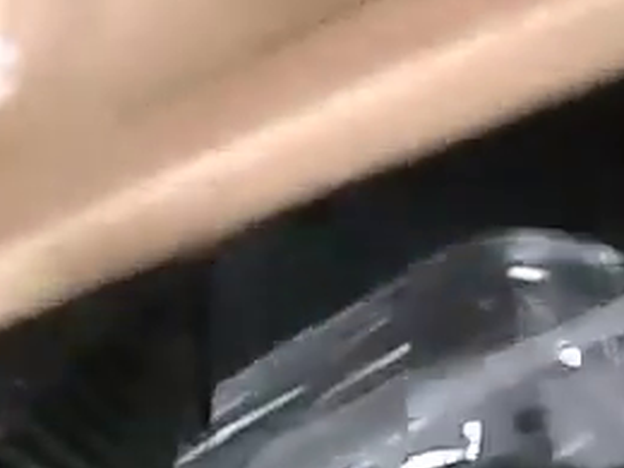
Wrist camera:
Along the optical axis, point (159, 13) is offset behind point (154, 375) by 2 centimetres.
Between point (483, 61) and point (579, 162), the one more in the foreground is point (483, 61).
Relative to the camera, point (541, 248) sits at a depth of 13 centimetres.
